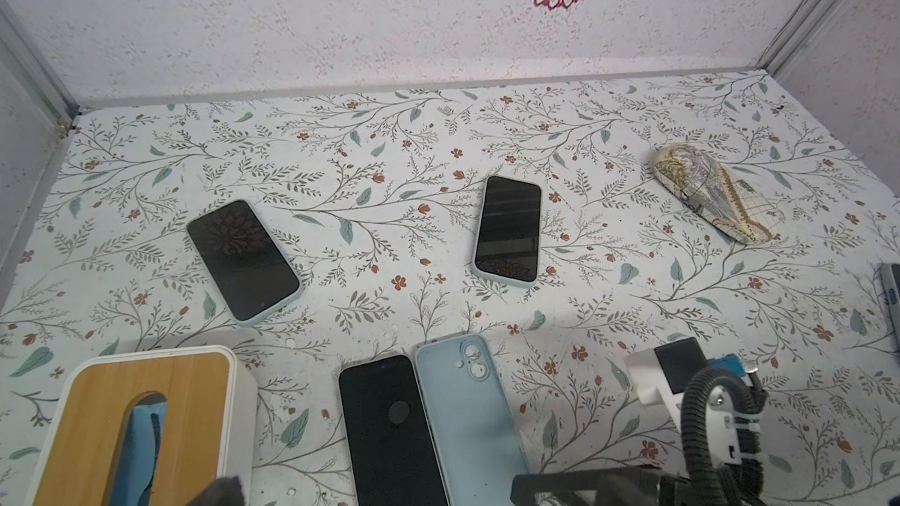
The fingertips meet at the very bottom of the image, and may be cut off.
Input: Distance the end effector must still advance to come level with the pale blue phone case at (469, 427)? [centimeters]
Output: 18.2 cm from the fingertips.
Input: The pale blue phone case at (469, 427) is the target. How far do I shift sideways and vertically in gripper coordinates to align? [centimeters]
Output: It's 3.9 cm right and 17.1 cm down in the gripper's frame.
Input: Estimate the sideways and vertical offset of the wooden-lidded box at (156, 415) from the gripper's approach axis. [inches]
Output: The alignment correction needed for the wooden-lidded box at (156, 415) in the gripper frame is 7.7 in left and 4.7 in down.
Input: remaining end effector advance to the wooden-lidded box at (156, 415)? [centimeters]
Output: It's 14.4 cm.
